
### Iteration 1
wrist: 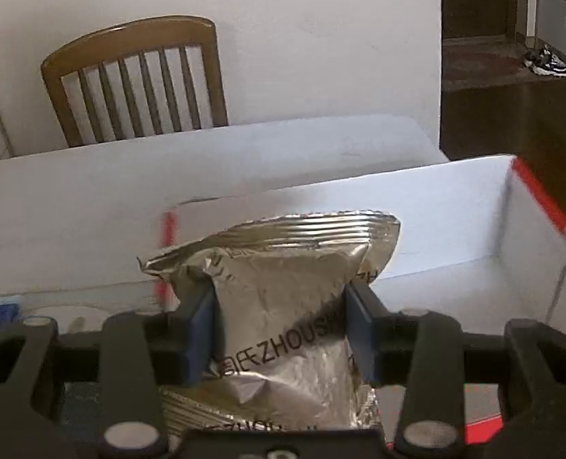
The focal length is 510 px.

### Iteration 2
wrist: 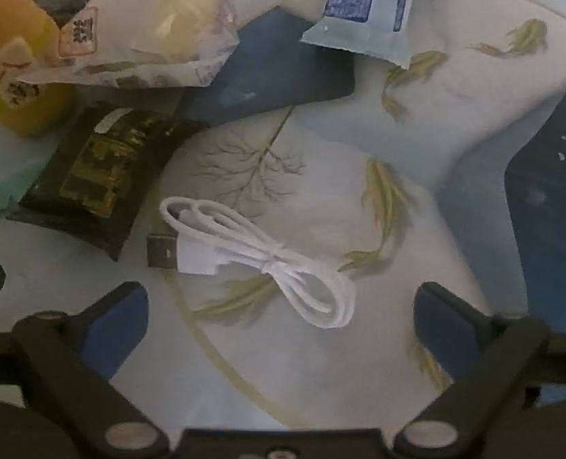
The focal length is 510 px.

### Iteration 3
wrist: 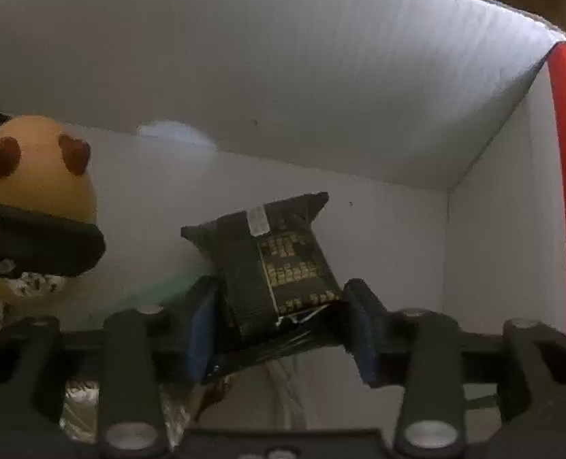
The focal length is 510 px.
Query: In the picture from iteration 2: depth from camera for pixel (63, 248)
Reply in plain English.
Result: The distance from the camera to pixel (63, 248) is 190 mm.
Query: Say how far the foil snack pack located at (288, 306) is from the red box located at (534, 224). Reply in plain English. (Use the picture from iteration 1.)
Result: Measured in 3D, the distance from the foil snack pack located at (288, 306) to the red box located at (534, 224) is 286 mm.

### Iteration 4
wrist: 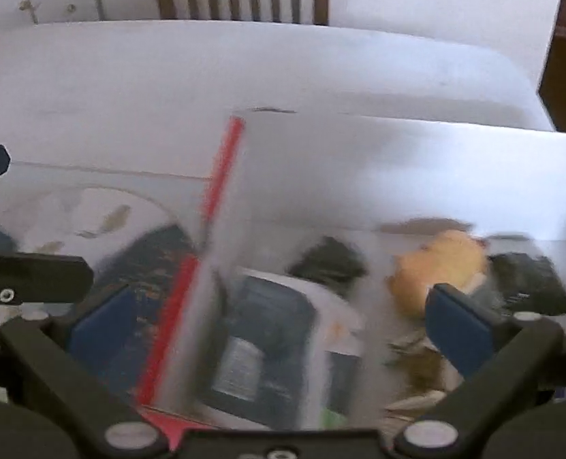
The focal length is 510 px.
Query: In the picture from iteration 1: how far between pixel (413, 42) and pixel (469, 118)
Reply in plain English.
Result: The Euclidean distance from pixel (413, 42) to pixel (469, 118) measures 1023 mm.
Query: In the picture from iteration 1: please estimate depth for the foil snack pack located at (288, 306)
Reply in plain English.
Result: The image puts the foil snack pack located at (288, 306) at a depth of 139 mm.
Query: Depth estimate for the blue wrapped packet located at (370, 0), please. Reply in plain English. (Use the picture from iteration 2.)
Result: The distance from the camera to the blue wrapped packet located at (370, 0) comes out to 224 mm.
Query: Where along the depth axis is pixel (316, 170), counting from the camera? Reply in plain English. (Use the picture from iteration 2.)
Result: The depth at pixel (316, 170) is 199 mm.
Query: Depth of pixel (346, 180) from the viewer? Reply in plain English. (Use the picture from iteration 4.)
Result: The distance from the camera to pixel (346, 180) is 365 mm.
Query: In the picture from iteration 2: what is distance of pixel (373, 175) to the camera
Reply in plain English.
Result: From the lens, pixel (373, 175) is about 196 mm away.
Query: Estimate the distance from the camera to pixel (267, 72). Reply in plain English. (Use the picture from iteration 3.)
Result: The depth at pixel (267, 72) is 178 mm.
